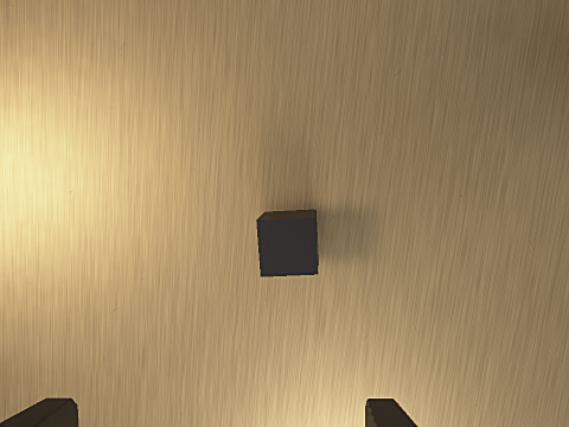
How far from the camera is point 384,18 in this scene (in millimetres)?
259

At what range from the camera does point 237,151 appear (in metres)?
0.280

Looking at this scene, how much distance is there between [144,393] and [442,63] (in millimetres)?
303

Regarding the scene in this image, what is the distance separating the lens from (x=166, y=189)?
0.945ft

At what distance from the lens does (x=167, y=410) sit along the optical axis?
0.312 metres

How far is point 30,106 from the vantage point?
28.8 cm

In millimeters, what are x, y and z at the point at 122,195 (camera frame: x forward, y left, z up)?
(291, 108, 12)

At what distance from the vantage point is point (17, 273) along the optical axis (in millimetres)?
307

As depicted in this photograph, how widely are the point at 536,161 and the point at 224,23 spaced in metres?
0.216

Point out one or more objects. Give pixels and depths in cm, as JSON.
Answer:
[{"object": "block", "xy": [288, 243], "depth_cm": 25.0}]

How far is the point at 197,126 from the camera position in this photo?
28.0 cm

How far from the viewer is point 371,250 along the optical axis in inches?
11.07

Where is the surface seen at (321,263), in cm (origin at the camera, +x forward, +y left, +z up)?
(28.6, -2.5, -3.4)

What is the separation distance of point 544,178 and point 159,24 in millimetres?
264

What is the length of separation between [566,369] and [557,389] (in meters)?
0.016
